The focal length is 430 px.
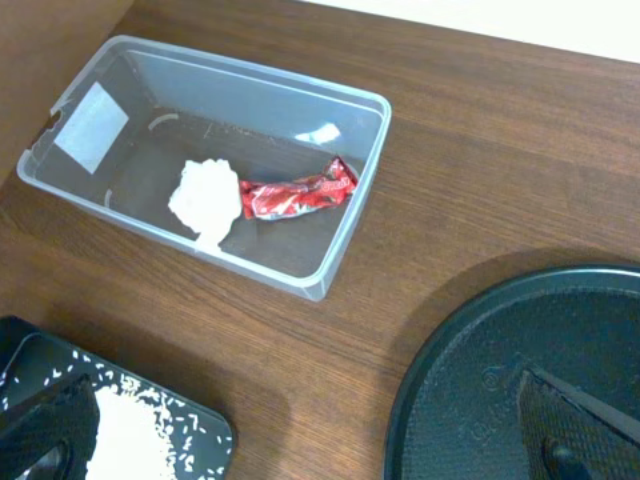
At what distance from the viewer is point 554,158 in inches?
17.75

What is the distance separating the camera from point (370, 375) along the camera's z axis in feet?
1.26

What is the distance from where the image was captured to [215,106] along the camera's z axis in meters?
0.49

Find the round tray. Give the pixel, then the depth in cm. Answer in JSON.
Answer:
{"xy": [576, 360], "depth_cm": 36.7}

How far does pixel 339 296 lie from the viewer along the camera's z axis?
1.368ft

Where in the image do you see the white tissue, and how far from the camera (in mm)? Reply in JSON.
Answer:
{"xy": [206, 200], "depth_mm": 442}

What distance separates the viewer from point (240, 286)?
43.2 cm

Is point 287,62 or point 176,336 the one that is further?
point 287,62

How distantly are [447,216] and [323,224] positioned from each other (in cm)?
12.5

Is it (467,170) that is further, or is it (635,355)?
(467,170)

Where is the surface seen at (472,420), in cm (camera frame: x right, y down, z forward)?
(12.6, 15.0, 35.9)

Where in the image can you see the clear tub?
(336,254)

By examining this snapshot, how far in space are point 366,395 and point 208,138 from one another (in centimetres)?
33.2

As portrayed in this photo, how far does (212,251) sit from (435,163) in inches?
9.85

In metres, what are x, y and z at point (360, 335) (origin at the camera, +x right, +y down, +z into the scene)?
(0.037, 0.088, 0.400)

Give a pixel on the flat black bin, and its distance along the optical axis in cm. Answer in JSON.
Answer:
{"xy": [190, 440], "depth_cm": 37.6}

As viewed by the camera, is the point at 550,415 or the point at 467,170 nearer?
the point at 550,415

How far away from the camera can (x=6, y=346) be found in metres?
0.42

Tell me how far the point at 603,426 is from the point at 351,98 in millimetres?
361

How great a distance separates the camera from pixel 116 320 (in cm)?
43.1

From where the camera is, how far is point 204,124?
0.51 meters
